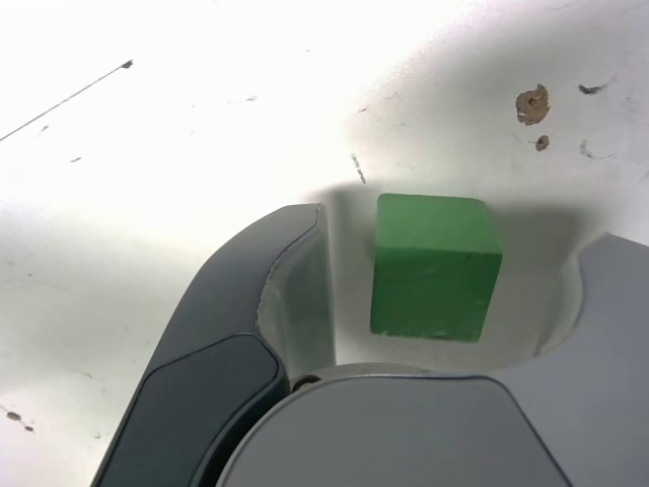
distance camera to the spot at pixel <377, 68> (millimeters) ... 137
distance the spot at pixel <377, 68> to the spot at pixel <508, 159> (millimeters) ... 59
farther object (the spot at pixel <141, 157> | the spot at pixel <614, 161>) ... spot at pixel <141, 157>
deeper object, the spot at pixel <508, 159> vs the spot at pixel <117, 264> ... spot at pixel <117, 264>
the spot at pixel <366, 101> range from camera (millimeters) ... 143
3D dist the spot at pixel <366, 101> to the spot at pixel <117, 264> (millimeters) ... 149
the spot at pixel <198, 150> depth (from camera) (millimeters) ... 163
